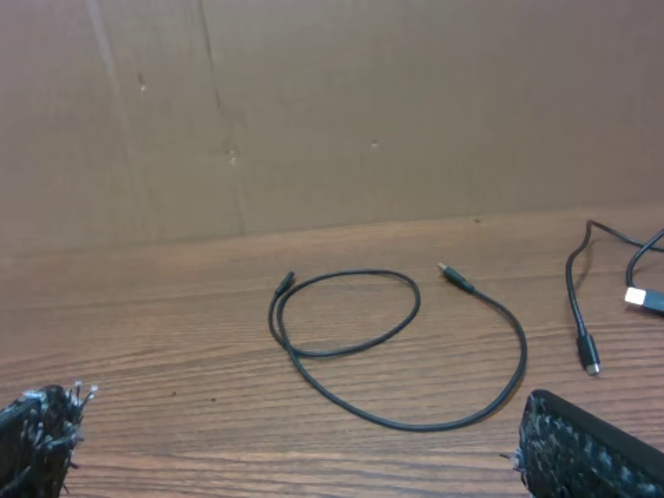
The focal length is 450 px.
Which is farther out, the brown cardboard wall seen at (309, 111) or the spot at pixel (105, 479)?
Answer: brown cardboard wall seen at (309, 111)
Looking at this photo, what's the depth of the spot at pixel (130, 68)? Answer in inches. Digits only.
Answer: 22.0
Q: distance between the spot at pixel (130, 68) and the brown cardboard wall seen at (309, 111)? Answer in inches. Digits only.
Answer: 9.3
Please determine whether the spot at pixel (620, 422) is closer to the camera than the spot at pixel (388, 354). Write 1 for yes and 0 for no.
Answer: 1
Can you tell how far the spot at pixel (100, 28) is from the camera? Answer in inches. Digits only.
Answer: 21.2
